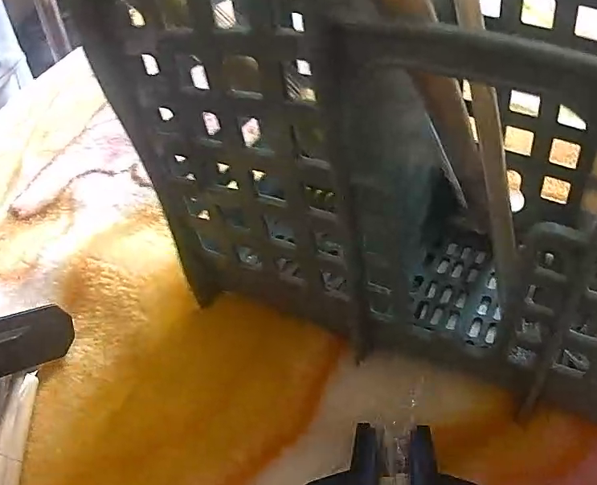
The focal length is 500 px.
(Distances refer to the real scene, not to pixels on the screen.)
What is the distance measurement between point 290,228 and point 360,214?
2.5 cm

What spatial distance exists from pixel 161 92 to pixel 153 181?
3.2 centimetres

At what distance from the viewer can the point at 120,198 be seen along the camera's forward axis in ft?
0.719

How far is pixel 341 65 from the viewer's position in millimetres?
77

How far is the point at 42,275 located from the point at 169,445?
108 mm

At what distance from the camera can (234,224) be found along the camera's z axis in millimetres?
132

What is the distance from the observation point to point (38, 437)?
13.9cm

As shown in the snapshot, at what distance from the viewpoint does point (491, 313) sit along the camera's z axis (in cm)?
13.8

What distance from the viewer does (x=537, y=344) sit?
0.106 metres

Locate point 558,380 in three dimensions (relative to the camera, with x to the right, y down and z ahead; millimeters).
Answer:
(64, 34, 107)

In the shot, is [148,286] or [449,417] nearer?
[449,417]

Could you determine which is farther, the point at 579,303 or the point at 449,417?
the point at 449,417

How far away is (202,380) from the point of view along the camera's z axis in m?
0.143

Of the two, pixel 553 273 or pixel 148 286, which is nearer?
pixel 553 273

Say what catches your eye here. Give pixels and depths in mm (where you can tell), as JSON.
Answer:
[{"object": "basket", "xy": [558, 178]}, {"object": "blanket", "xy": [172, 419], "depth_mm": 136}]

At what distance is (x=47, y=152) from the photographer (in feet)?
0.908

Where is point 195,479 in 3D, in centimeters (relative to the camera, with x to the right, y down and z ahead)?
(-3.0, 6.2, 12.1)

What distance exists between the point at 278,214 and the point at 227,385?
55mm
